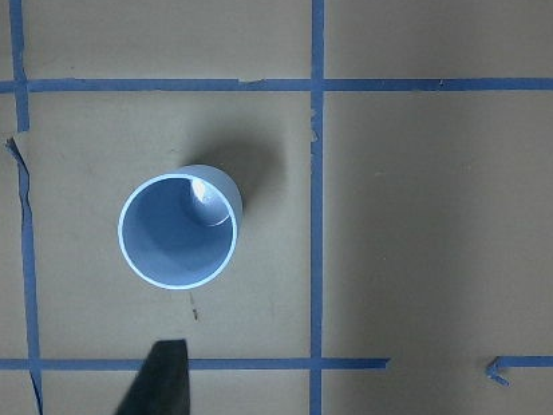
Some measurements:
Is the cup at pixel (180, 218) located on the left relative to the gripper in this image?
yes
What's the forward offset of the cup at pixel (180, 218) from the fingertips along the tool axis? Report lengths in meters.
0.350 m
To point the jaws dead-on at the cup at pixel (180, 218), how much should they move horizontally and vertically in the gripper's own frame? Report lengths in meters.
0.133 m left / 0.051 m down
